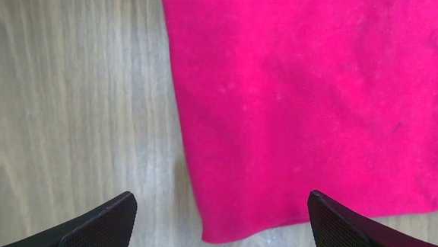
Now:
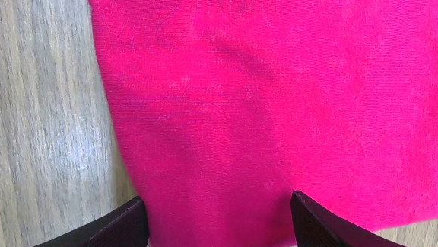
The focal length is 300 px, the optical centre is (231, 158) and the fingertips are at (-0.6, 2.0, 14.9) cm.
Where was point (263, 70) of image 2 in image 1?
[290, 77]
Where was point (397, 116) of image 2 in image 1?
[410, 111]
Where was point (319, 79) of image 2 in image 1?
[336, 82]
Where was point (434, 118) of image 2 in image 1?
out of view
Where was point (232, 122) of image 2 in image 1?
[266, 117]
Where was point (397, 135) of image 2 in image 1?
[411, 128]
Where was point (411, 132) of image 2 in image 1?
[426, 125]
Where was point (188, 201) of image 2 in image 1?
[231, 176]
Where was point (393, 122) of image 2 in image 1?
[407, 116]
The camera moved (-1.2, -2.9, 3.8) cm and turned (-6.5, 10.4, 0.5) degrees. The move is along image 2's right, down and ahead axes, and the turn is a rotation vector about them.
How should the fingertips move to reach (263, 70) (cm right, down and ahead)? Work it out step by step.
In image 1: (290, 77)
Lens distortion: small
With the camera's turn undone = (290, 77) rotated by (6.5, -10.4, -0.5) degrees = (235, 41)
Shift in y = 41 − 70 = -29 px
Pixels from centre = 41 − 158 = -117 px
Depth = (focal length × move down − pixels from centre × move ahead) ÷ shift = (300 × (-2.9) − (-117) × 3.8) ÷ (-29) = (-870 − (-444.6)) ÷ (-29) = -425.4 ÷ (-29) = 14.7 cm
Right of the camera = (x − centre x) × depth ÷ focal length = (263 − 231) × 14.7 ÷ 300 = 1.6 cm
Down from the camera = (y − centre y) × depth ÷ focal length = (70 − 158) × 14.7 ÷ 300 = -4.3 cm
From the fingertips = (right, down, depth) − fingertips = (1.6, -4.3, 14.7) − (-0.6, 2.0, 14.9) = (2.2, -6.3, -0.2) cm
Would closing now pinch that exact spot? no
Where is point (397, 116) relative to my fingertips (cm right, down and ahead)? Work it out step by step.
In image 1: (410, 111)
Lens distortion: small
With the camera's turn undone = (410, 111) rotated by (6.5, -10.4, -0.5) degrees = (345, 80)
Shift in x = 345 − 397 = -52 px
Pixels from centre = 345 − 231 = 114 px
Depth = (focal length × move right − pixels from centre × move ahead) ÷ shift = (300 × (-1.2) − 114 × 3.8) ÷ (-52) = (-360 − 433.2) ÷ (-52) = -793.2 ÷ (-52) = 15.3 cm
Right of the camera = (x − centre x) × depth ÷ focal length = (397 − 231) × 15.3 ÷ 300 = 8.5 cm
Down from the camera = (y − centre y) × depth ÷ focal length = (116 − 158) × 15.3 ÷ 300 = -2.1 cm
From the fingertips = (right, down, depth) − fingertips = (8.5, -2.1, 15.3) − (-0.6, 2.0, 14.9) = (9.1, -4.1, 0.4) cm
Would closing now pinch that exact spot? no
